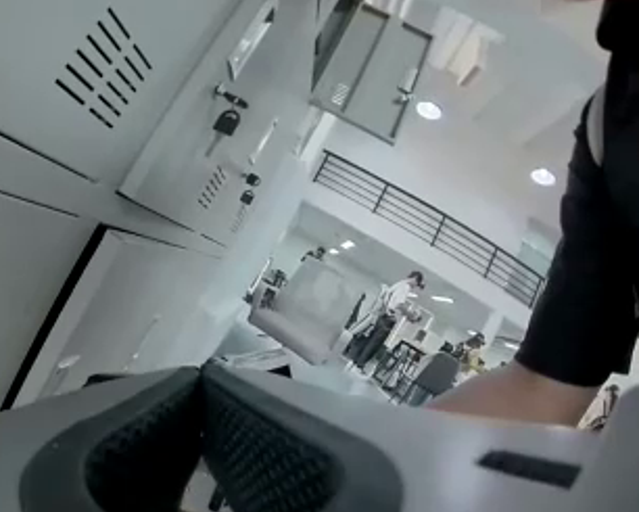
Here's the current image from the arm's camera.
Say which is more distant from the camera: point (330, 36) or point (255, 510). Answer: My answer is point (330, 36).
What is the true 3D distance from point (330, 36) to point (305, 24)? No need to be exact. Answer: It's about 48 cm.
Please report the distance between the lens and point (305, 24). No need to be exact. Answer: Roughly 45 cm from the viewpoint.
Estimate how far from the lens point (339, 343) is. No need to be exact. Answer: About 191 cm from the camera.
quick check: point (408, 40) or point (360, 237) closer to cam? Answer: Point (408, 40), by the look of it.
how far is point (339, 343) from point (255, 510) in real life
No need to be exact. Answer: Roughly 188 cm in a straight line.
